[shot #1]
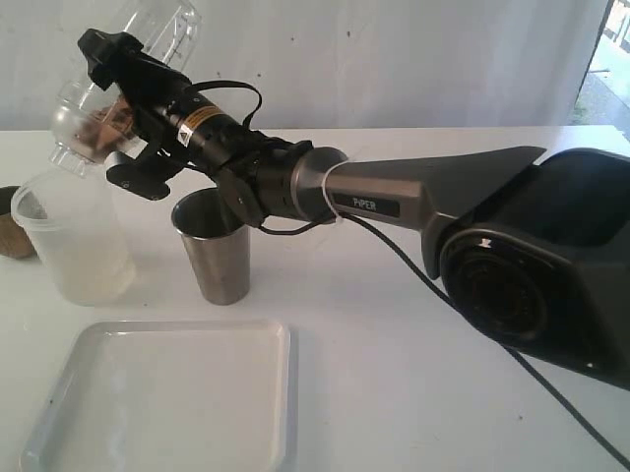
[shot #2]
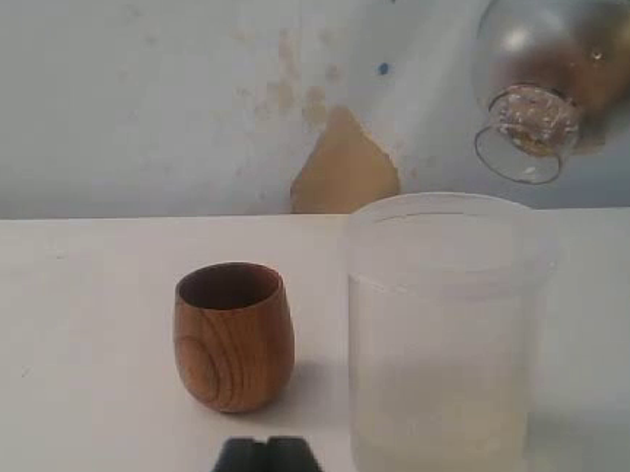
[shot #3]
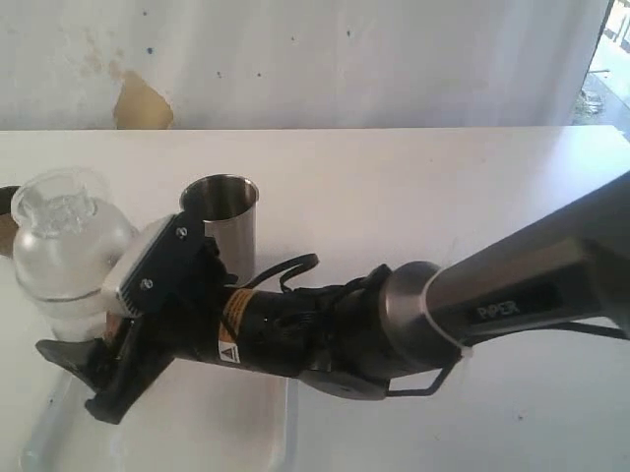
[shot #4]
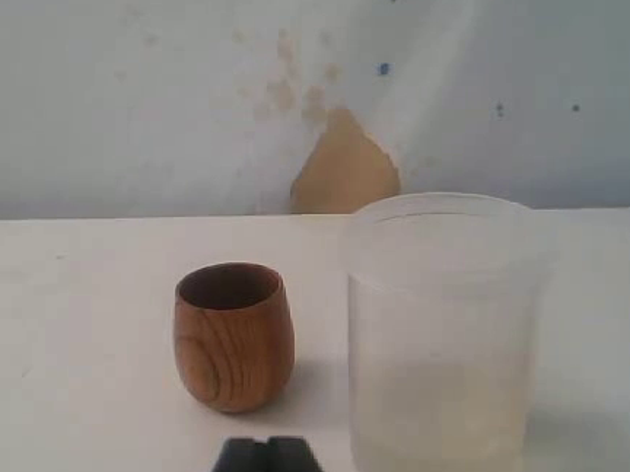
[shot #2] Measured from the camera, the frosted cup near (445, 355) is 31.8 centimeters away.
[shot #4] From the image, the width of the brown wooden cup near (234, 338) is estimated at 7.0 centimeters.
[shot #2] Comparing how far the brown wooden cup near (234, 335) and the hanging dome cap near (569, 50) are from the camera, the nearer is the hanging dome cap.
